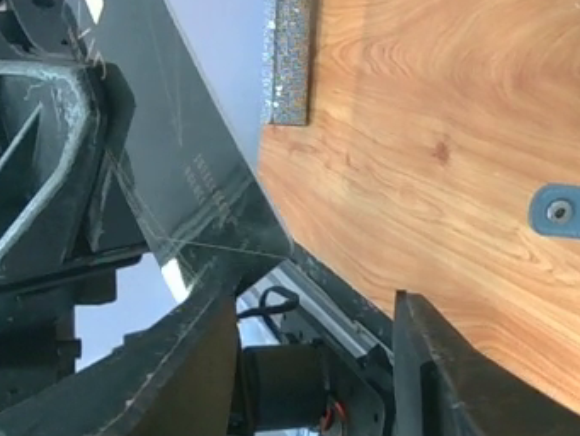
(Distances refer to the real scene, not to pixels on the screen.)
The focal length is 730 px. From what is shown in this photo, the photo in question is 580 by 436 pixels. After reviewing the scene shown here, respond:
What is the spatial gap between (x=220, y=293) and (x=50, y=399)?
0.167ft

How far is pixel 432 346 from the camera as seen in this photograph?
0.336ft

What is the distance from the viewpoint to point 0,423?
8.1cm

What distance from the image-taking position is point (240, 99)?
0.789 m

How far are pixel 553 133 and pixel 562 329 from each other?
90 mm

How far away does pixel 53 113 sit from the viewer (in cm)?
18.6

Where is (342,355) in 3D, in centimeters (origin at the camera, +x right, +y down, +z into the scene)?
(3.8, 9.7, 51.4)

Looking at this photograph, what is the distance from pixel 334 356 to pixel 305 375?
0.080 ft

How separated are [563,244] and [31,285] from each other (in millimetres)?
224

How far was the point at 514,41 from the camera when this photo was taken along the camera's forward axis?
0.361m

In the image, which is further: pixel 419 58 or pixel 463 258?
pixel 419 58

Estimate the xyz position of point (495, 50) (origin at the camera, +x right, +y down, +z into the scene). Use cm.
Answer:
(10.9, -8.8, 37.5)

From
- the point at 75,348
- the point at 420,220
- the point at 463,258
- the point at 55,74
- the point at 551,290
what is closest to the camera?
the point at 55,74

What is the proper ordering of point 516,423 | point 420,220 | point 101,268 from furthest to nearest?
point 420,220
point 101,268
point 516,423

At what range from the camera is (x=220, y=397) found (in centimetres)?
12.9

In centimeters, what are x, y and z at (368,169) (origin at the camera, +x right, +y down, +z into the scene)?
(5.6, -3.4, 51.2)

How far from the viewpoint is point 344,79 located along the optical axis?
0.554m

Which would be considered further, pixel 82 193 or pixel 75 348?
pixel 75 348

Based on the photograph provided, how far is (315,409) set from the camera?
0.522m

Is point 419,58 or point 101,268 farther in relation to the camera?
point 419,58

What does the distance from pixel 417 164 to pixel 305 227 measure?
0.621 feet

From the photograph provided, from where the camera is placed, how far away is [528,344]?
0.344 meters

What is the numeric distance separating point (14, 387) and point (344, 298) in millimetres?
263
